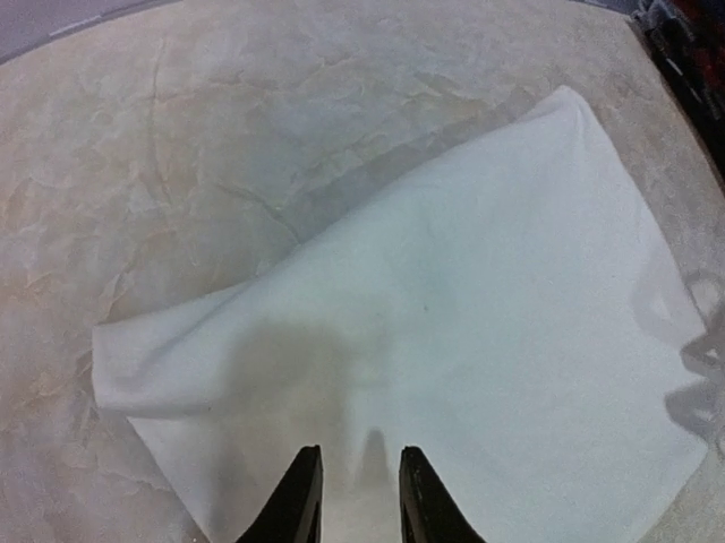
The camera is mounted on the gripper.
The distance from the camera to point (266, 398) is five inches.
The distance from the camera to point (54, 136) is six inches.
The distance from the camera to point (152, 505) is five inches.
The distance from the camera to point (141, 258) is six inches.
